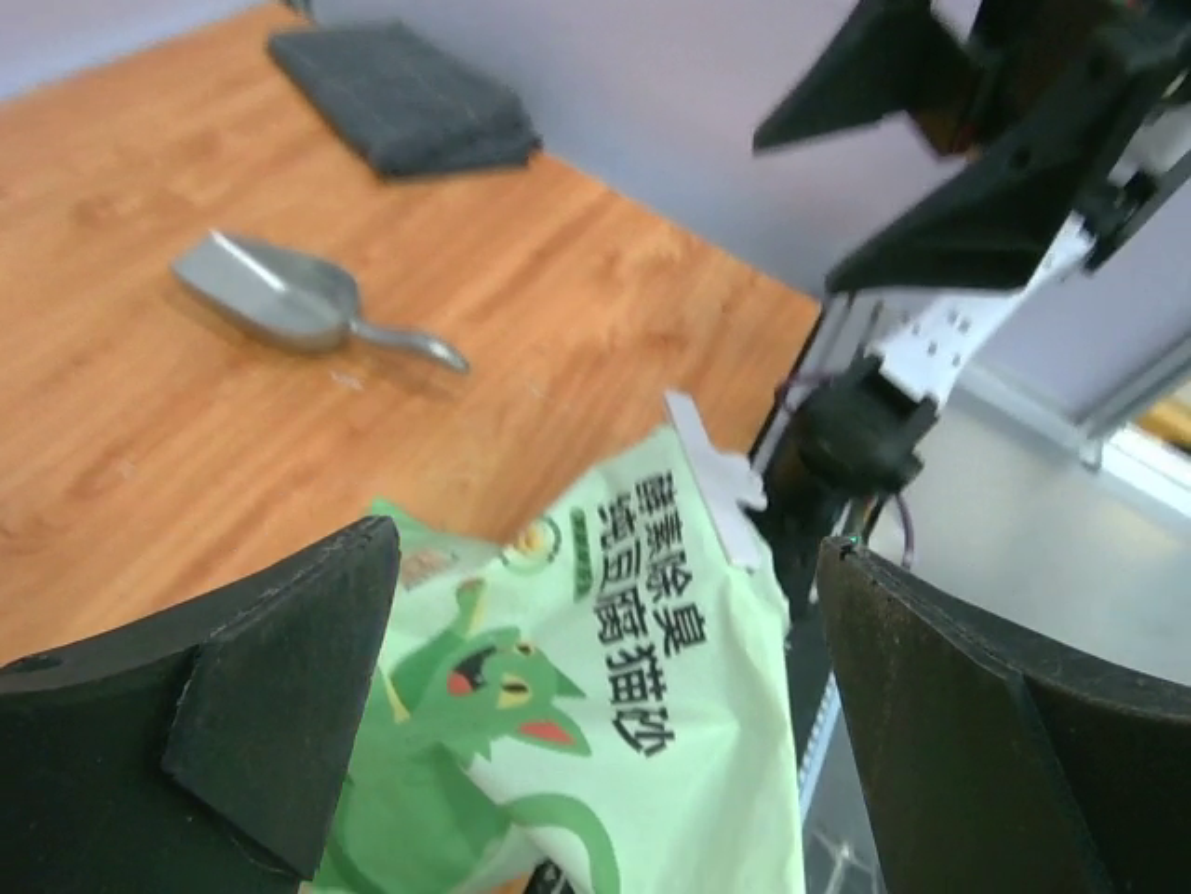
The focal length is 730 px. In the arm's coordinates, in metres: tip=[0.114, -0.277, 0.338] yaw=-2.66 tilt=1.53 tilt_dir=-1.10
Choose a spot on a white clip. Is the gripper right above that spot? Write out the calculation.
White clip: pixel (730, 485)
Where the gripper would land: (486, 782)
Gap right in the picture ≈ 0.111 m
Gap up in the picture ≈ 0.156 m
Picture right, in the arm's axes = (cos(yaw), sin(yaw)) = (cos(-2.66), sin(-2.66)) = (-0.886, -0.463)
Picture up, in the arm's axes = (-sin(yaw), cos(yaw)) = (0.463, -0.886)
Move = gap right × picture right + gap up × picture up = 0.111 × (-0.886, -0.463) + 0.156 × (0.463, -0.886) = (-0.026, -0.190) m
New position = tip + move = (0.114, -0.277) + (-0.026, -0.190) = (0.088, -0.467) m
Length of the move = √((-0.026)² + (-0.190)²) = 0.192 m
Lined up (within 0.02 m)? 0.192 ≥ 0.02, so no
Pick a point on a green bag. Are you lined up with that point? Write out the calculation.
Green bag: pixel (577, 708)
Where the gripper would land: (486, 782)
Gap right in the picture ≈ 0.037 m
Gap up in the picture ≈ 0.035 m
Picture right, in the arm's axes = (cos(yaw), sin(yaw)) = (cos(-2.66), sin(-2.66)) = (-0.886, -0.463)
Picture up, in the arm's axes = (-sin(yaw), cos(yaw)) = (0.463, -0.886)
Move = gap right × picture right + gap up × picture up = 0.037 × (-0.886, -0.463) + 0.035 × (0.463, -0.886) = (-0.017, -0.048) m
New position = tip + move = (0.114, -0.277) + (-0.017, -0.048) = (0.097, -0.325) m
Length of the move = √((-0.017)² + (-0.048)²) = 0.051 m
Lined up (within 0.02 m)? 0.051 ≥ 0.02, so no
